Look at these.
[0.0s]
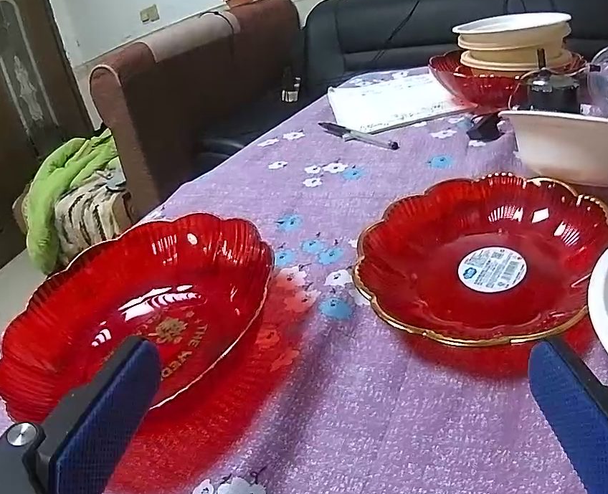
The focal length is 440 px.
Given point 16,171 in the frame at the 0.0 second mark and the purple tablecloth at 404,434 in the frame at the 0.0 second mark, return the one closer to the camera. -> purple tablecloth at 404,434 in the frame at the 0.0 second mark
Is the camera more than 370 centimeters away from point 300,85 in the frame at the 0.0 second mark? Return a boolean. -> false
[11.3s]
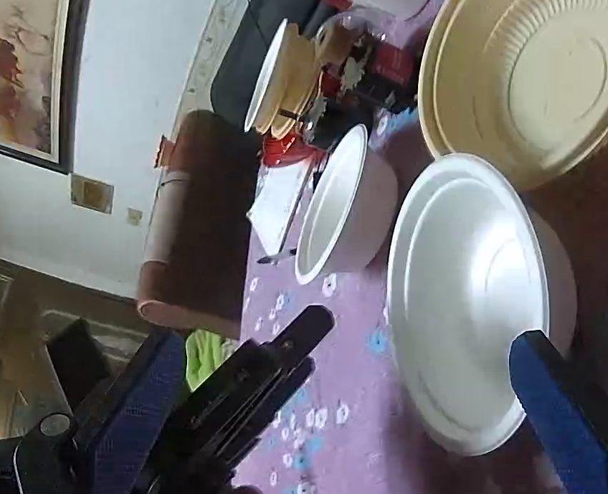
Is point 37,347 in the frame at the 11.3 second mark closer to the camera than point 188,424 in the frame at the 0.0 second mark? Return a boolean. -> false
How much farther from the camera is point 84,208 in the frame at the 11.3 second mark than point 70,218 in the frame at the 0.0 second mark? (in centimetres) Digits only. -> 82.2
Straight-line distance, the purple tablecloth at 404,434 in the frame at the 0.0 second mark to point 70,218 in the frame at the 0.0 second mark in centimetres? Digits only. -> 199.8
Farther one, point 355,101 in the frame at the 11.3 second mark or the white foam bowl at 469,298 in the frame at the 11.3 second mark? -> point 355,101 in the frame at the 11.3 second mark
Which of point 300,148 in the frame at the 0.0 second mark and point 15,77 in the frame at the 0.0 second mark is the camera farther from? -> point 15,77 in the frame at the 0.0 second mark
